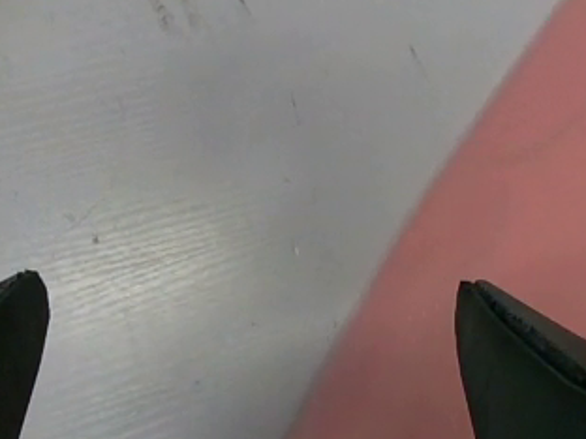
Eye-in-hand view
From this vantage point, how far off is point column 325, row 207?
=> Somewhere near 341 millimetres.
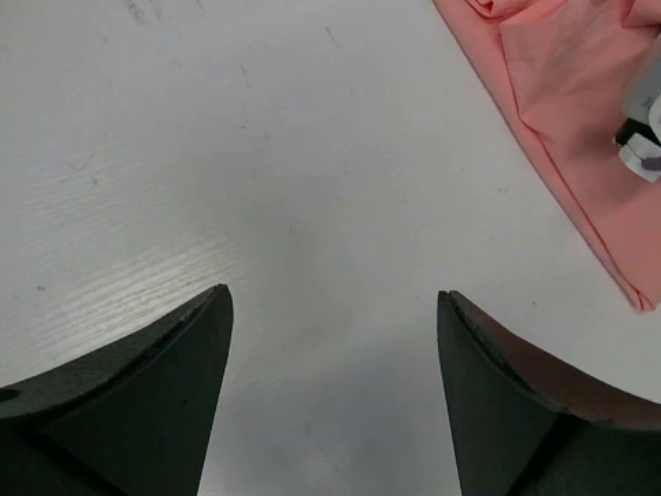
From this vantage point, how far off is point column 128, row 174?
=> Somewhere near 315 millimetres.
